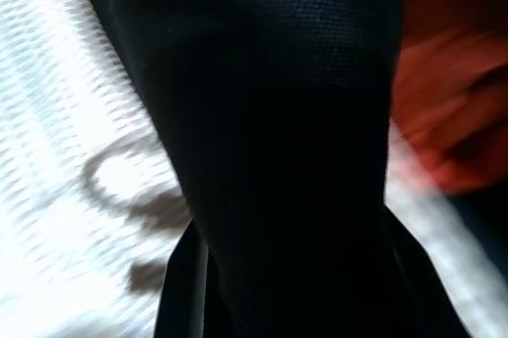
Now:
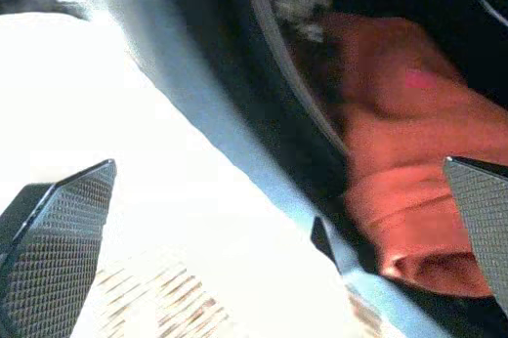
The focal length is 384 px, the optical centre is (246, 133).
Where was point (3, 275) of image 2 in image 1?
on the gripper
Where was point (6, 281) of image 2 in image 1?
on the gripper
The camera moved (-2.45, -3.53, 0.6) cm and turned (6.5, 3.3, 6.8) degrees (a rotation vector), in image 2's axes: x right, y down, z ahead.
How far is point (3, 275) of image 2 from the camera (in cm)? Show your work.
Same point in image 1: it moves with the camera, so can't triangulate
Depth by eye ≈ 6.1 cm
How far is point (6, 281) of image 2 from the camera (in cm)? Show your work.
Same point in image 1: it moves with the camera, so can't triangulate
Depth by eye ≈ 6.2 cm
